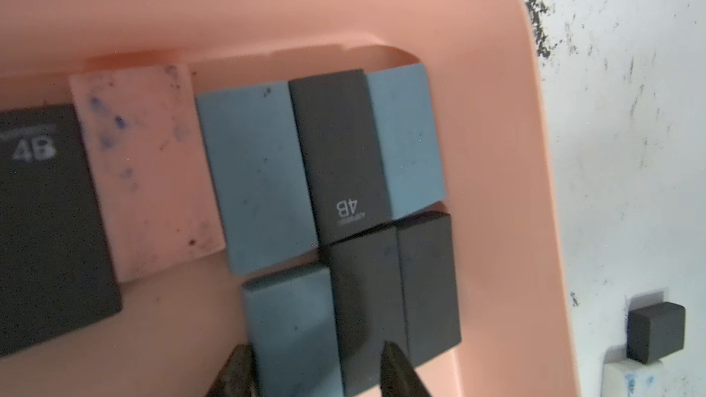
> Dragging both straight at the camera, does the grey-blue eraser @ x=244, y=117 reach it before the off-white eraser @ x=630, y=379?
yes
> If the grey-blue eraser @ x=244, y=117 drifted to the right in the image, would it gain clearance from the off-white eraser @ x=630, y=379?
no
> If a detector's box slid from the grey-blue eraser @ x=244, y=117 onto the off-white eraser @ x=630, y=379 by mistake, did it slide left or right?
right
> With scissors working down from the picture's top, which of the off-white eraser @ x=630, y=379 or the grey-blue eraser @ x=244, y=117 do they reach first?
the grey-blue eraser
